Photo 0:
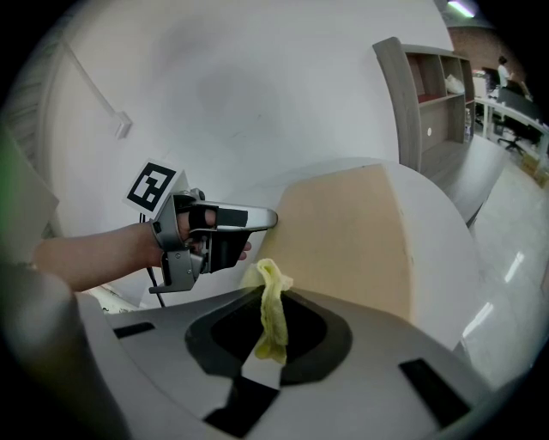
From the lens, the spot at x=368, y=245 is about 0.098 m away.
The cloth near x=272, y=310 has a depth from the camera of 0.095 m.
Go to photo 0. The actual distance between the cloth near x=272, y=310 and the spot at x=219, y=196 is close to 0.549 m.
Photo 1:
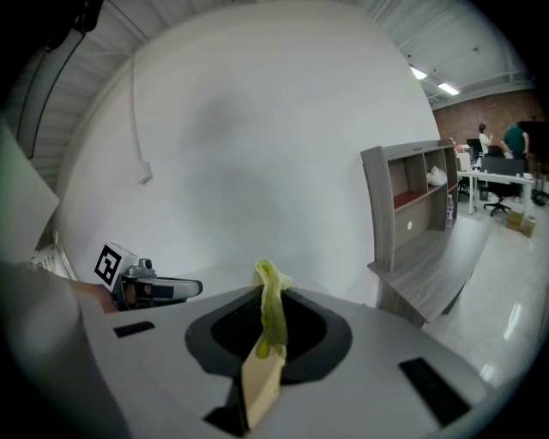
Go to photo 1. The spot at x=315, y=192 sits 0.532 m from the camera.
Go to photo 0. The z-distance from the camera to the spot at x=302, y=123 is 0.399 m.
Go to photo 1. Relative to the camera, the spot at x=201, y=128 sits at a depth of 0.439 m.
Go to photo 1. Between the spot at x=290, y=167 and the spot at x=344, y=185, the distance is 0.257 m.
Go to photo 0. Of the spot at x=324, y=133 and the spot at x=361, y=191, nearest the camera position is the spot at x=361, y=191.
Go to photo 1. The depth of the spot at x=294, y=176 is 0.513 m.
